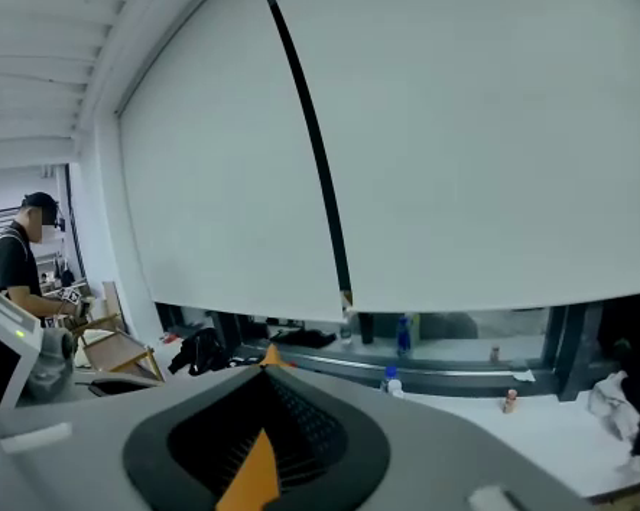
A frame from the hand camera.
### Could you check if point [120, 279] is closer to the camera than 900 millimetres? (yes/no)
no

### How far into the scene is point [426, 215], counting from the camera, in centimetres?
approx. 62.8 centimetres

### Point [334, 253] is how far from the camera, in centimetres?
approx. 76.9 centimetres

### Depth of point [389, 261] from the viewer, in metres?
approx. 0.698 metres

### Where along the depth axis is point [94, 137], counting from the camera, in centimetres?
approx. 122.9 centimetres

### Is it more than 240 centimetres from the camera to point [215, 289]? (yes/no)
no

